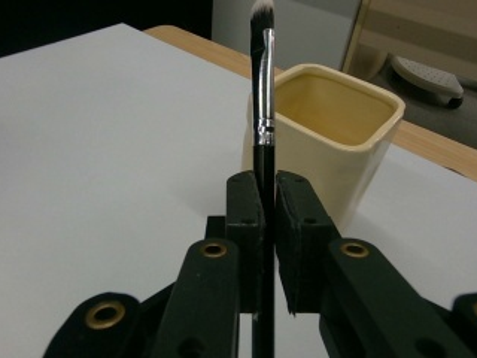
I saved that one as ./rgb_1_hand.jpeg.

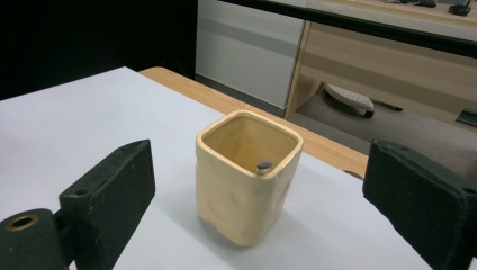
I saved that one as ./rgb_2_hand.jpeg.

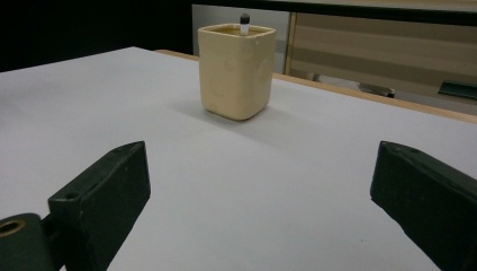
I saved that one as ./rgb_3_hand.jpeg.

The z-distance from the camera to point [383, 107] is 379 mm.
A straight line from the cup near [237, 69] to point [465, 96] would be 1358 mm long.
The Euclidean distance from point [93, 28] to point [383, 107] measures 1169 mm.
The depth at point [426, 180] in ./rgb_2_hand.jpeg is 64 mm.
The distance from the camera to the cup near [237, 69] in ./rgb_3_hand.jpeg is 285 mm.
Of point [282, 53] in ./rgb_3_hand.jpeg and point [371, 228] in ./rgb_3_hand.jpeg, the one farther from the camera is point [282, 53] in ./rgb_3_hand.jpeg.
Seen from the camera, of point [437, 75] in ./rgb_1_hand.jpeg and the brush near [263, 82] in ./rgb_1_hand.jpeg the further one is point [437, 75] in ./rgb_1_hand.jpeg.
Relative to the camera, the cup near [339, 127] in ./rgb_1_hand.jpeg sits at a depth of 250 mm.
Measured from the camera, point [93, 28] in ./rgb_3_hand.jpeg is 1054 mm away.
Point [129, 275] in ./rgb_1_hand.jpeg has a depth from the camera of 228 mm.
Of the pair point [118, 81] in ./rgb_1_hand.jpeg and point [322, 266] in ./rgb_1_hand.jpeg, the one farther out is point [118, 81] in ./rgb_1_hand.jpeg.
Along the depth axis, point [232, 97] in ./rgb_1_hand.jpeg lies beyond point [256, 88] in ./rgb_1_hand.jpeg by 318 mm.
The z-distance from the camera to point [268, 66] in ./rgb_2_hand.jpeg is 1538 mm.
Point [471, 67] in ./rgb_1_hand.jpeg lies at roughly 1151 mm from the camera.
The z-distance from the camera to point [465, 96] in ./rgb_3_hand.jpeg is 1131 mm.
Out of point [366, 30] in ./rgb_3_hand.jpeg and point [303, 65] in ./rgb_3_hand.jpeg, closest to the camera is point [366, 30] in ./rgb_3_hand.jpeg.
